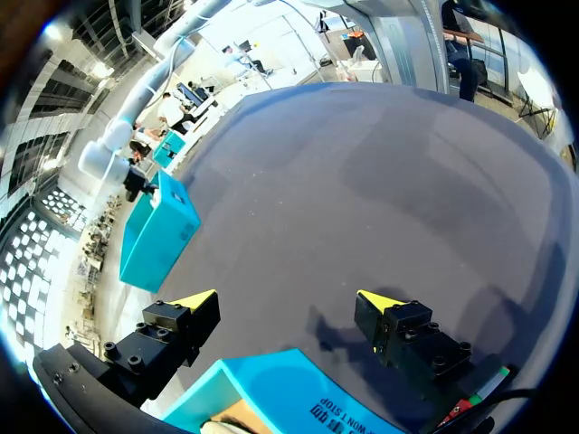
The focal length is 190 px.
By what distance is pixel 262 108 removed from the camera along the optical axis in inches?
27.28

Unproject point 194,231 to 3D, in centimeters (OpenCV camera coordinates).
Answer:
(-26.3, 2.9, 49.2)

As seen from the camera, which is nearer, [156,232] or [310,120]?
[156,232]

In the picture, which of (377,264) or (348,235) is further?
(348,235)

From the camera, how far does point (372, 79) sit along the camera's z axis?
145.9 cm

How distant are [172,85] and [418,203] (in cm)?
632.9

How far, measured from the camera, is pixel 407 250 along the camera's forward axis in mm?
219

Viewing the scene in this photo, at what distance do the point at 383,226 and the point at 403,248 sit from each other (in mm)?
45

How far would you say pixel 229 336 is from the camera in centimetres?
28.8

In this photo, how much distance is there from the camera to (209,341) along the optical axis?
11.92 inches

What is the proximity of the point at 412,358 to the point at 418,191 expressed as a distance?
274 millimetres

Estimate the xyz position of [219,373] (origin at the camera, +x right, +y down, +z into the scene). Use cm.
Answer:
(-6.2, 13.8, 12.4)

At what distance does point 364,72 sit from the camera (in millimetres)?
1633

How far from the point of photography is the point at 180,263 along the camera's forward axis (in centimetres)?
46.9

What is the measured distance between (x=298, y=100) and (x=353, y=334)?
67.3 centimetres

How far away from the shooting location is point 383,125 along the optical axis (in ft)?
1.106

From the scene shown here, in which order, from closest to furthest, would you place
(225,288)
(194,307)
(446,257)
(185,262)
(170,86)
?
(194,307), (446,257), (225,288), (185,262), (170,86)

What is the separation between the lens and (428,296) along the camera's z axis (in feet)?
0.580

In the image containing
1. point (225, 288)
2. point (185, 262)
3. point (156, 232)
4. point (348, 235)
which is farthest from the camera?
point (185, 262)

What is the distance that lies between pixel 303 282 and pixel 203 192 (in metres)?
0.470

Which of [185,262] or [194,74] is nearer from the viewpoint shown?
[185,262]

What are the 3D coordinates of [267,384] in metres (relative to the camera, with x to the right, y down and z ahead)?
(-0.018, 0.146, 0.124)

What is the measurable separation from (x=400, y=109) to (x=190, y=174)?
2.638ft
